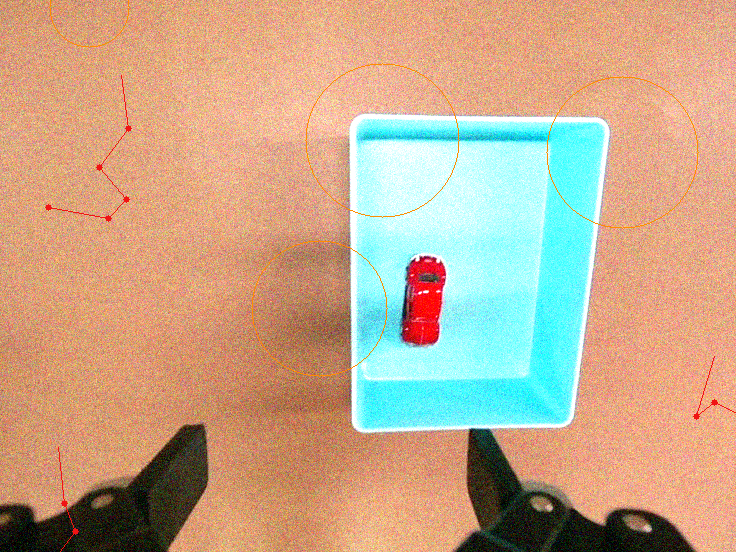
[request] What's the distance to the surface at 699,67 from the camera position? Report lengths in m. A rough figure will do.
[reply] approx. 0.49 m
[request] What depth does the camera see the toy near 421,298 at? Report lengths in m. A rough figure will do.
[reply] approx. 0.50 m
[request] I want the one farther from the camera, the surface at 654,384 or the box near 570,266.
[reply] the surface at 654,384
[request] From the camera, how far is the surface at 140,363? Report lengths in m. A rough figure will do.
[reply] approx. 0.54 m
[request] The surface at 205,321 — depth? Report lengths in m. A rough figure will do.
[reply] approx. 0.53 m
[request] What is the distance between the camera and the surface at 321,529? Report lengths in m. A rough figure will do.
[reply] approx. 0.62 m
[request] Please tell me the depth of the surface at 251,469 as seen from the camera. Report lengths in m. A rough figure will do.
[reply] approx. 0.59 m
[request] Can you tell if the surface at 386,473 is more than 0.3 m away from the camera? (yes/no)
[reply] yes
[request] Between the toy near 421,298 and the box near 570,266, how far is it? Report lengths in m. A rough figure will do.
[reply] approx. 0.16 m
